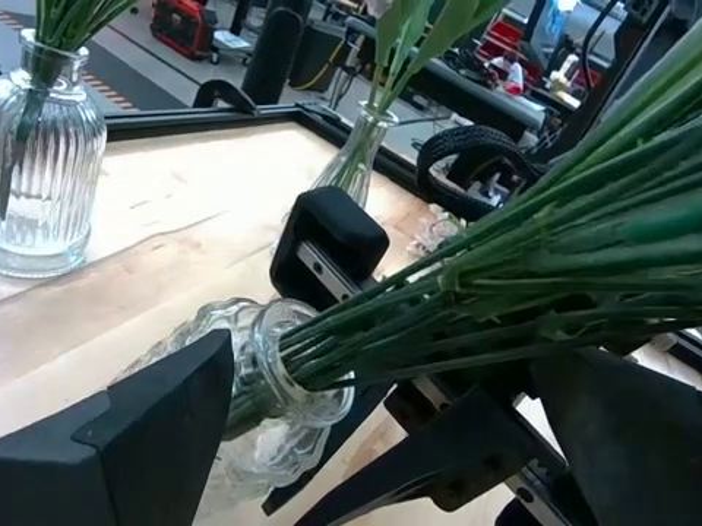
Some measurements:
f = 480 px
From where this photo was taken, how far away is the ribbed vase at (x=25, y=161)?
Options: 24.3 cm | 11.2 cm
24.3 cm
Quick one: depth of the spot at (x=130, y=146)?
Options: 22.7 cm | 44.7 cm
44.7 cm
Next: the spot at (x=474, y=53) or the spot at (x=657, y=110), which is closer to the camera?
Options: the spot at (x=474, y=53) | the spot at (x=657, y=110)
the spot at (x=657, y=110)
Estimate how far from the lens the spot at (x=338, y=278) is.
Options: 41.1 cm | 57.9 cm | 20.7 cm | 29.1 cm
20.7 cm
